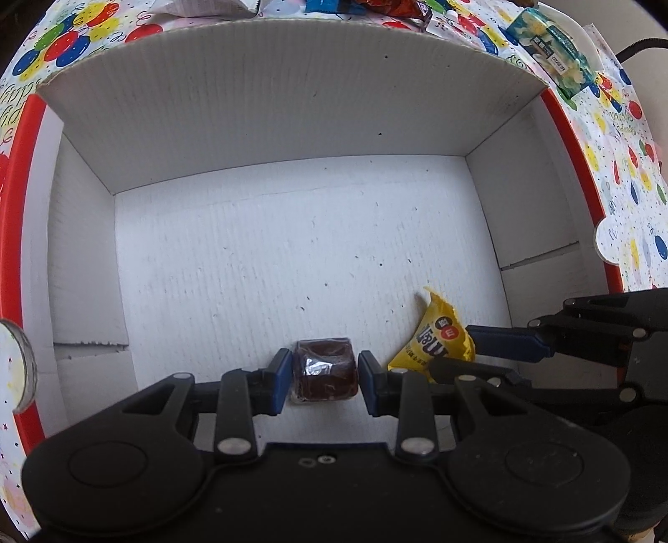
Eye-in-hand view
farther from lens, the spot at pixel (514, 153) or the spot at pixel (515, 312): The spot at pixel (515, 312)
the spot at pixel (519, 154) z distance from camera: 7 in
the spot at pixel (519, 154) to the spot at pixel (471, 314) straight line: 5 in
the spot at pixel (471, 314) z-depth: 8 in
